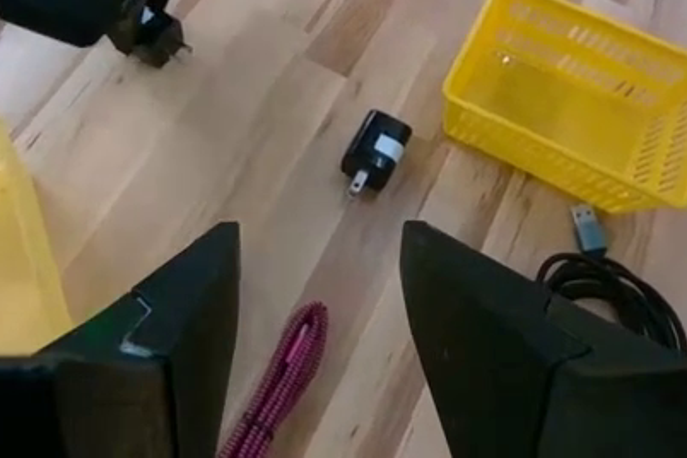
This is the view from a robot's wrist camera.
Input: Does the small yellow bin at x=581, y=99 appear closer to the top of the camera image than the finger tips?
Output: yes
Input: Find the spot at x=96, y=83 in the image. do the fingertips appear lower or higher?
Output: lower
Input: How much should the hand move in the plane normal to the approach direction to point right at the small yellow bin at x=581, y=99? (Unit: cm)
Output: 21.5 centimetres to the right; 4.6 centimetres down
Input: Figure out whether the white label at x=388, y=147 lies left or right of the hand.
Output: right
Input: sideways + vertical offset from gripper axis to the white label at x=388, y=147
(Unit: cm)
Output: 5.8 centimetres to the right; 6.2 centimetres down
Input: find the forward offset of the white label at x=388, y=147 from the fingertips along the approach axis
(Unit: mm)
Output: approx. 240 millimetres
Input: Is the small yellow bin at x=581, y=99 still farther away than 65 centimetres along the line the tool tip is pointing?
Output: no
